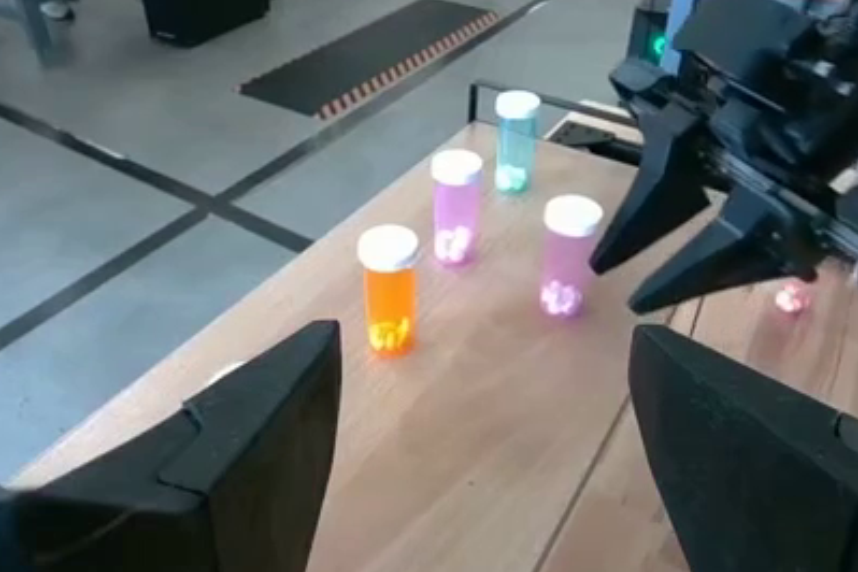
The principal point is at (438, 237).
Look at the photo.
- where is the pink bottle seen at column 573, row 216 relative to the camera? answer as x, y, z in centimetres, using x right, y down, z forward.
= (6.4, -0.9, 32.5)
